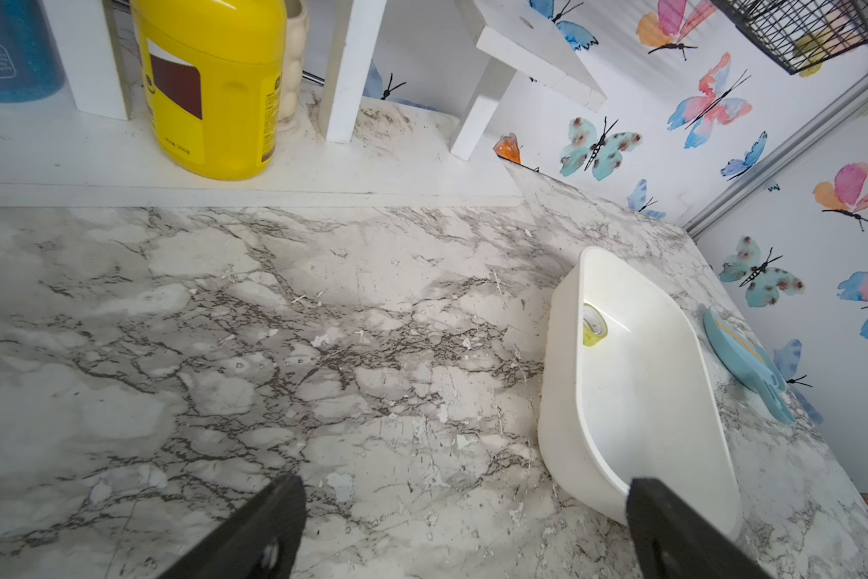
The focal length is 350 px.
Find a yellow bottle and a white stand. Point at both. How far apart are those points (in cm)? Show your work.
Yellow bottle: at (208, 28), depth: about 17.5 cm
White stand: at (363, 6), depth: about 25.0 cm
Difference across the image: about 8.9 cm
Depth difference = 25.0 - 17.5 = 7.5 cm
Total distance = sqrt(difference across the image^2 + depth difference^2) = sqrt(8.9^2 + 7.5^2) = 11.6 cm
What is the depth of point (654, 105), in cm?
54.4
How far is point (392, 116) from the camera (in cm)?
39.8
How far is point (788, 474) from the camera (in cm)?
43.9
